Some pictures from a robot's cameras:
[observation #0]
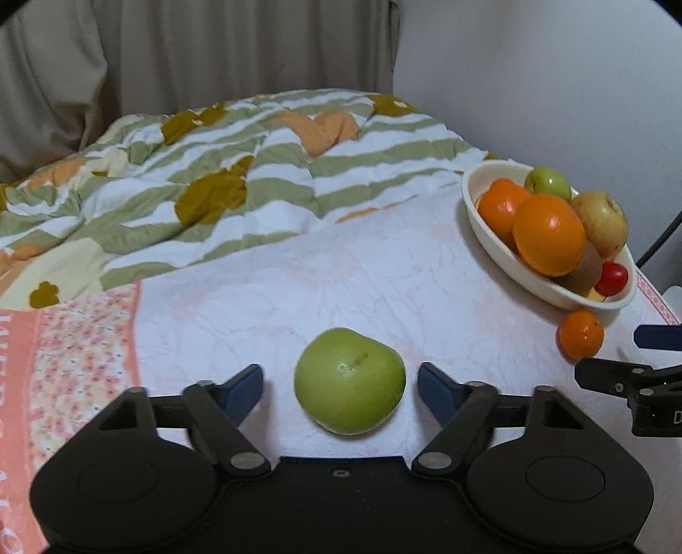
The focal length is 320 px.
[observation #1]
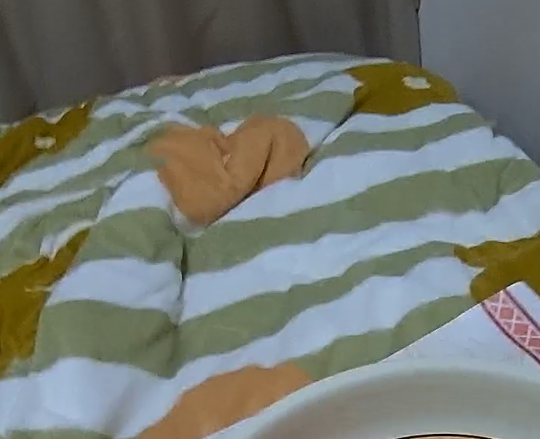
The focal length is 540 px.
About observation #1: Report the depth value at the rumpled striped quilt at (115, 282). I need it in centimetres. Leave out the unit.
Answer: 53.3
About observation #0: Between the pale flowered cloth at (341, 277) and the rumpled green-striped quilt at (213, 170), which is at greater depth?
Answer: rumpled green-striped quilt
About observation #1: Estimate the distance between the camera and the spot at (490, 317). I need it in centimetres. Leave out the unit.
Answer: 25.8
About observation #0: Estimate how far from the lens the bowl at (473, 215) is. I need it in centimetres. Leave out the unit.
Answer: 22.5
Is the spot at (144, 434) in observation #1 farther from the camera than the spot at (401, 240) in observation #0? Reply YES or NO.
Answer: YES.
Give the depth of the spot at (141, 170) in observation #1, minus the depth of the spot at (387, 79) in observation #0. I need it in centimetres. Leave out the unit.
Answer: -43.1
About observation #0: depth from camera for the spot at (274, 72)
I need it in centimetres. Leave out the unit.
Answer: 102.1
